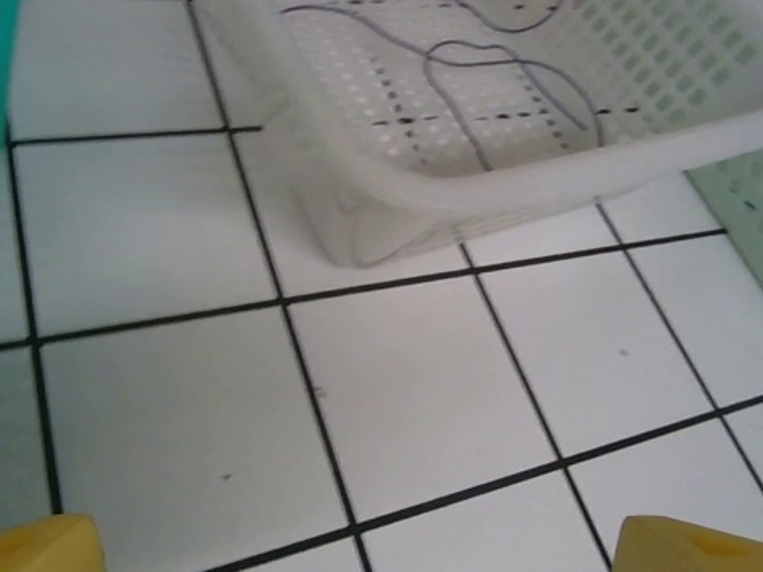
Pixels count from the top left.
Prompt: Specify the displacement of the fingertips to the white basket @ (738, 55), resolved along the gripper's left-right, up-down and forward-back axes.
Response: Right: 19.2 cm, up: 4.9 cm, forward: 27.3 cm

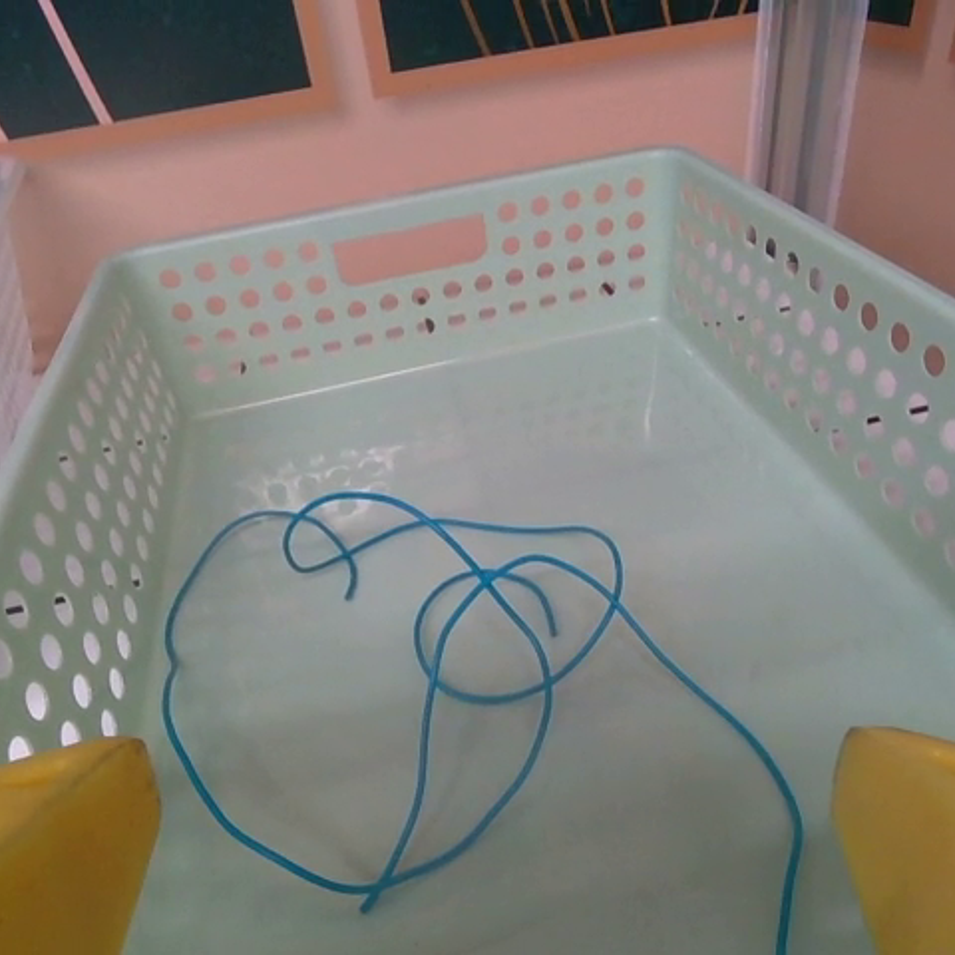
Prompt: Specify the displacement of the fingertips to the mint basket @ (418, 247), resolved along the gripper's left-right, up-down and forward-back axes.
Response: Left: 2.8 cm, up: 1.4 cm, forward: 27.8 cm

